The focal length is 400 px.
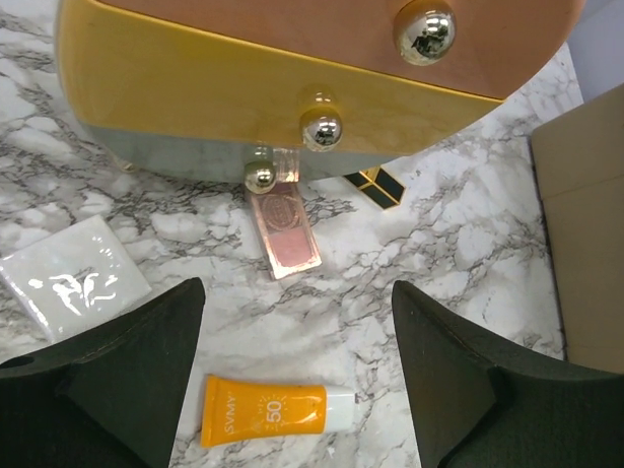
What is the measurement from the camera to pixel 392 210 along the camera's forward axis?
0.408 m

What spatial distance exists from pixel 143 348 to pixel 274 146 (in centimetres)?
16.4

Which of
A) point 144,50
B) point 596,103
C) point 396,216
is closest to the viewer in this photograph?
point 144,50

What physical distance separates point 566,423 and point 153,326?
0.299 ft

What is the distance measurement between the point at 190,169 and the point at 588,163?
488 millimetres

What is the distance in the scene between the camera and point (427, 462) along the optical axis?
4.11 inches

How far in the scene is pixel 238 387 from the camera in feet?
0.919

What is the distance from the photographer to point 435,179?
45.4 cm

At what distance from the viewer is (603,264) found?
1.547 feet

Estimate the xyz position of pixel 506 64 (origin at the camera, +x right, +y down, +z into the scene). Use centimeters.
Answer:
(9.4, -8.2, 19.0)

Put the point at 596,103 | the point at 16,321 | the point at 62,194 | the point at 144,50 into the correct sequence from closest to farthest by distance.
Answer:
the point at 144,50, the point at 16,321, the point at 62,194, the point at 596,103

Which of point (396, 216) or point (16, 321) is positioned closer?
point (16, 321)

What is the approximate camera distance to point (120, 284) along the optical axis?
0.224 m

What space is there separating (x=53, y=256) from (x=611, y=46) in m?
0.898

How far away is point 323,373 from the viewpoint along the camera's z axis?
32.9 cm

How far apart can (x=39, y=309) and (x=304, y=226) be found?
197 mm

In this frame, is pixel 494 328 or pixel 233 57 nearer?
pixel 233 57

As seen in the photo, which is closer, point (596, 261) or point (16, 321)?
point (16, 321)

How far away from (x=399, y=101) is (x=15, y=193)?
0.239 meters

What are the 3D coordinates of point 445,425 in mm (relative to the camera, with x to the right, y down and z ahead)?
(31, 44, 90)

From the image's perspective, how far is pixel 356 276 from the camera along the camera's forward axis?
1.206ft

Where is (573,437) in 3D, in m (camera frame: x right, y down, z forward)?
(0.034, 0.027, 0.051)

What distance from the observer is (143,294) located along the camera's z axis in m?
0.229
